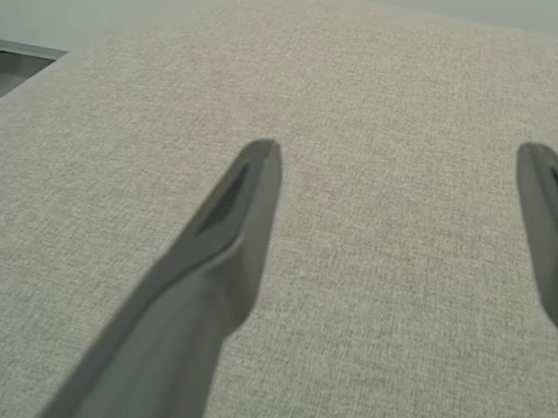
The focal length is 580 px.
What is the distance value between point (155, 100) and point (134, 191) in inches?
3.19

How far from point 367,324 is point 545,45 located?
0.303m

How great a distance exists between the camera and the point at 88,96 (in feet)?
1.171

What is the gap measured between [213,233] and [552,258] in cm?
5.0

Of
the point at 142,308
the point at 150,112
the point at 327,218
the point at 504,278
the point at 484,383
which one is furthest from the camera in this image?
the point at 150,112

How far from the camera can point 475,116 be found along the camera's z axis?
319 mm

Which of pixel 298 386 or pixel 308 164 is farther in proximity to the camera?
pixel 308 164

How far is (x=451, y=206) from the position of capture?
265mm

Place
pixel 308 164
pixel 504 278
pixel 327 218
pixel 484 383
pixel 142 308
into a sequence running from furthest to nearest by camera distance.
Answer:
pixel 308 164, pixel 327 218, pixel 504 278, pixel 484 383, pixel 142 308

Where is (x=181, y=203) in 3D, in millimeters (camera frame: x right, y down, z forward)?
(-44, -3, 276)

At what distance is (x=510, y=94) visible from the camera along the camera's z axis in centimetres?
33.8

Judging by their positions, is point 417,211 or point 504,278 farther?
point 417,211

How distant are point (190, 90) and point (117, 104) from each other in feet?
0.135

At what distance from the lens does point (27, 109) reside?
13.99 inches

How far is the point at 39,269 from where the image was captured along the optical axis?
0.256 m

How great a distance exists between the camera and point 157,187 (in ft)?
0.935

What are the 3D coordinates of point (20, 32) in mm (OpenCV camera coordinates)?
(-420, -293, 985)

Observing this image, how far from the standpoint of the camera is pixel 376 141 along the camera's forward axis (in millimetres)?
304

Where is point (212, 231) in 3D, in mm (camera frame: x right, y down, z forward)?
(-9, 3, 88)

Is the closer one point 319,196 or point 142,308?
point 142,308

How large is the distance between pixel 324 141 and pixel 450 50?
149 millimetres

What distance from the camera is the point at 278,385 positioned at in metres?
0.213
